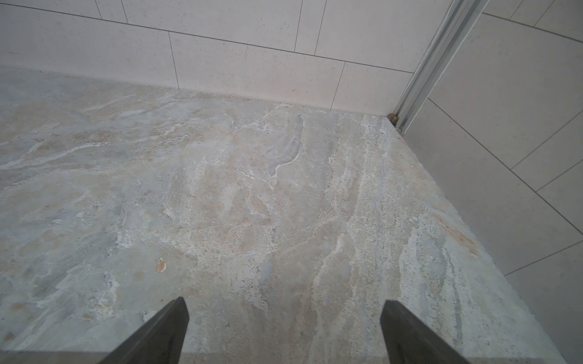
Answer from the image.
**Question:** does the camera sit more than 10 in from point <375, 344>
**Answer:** no

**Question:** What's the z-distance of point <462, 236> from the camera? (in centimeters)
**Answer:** 24.2 cm

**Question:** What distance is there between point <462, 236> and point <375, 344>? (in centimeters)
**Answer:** 17.6 cm

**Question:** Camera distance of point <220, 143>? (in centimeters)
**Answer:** 29.0 cm

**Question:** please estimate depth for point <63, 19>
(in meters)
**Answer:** 0.314 m

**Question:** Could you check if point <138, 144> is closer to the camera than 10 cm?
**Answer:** no

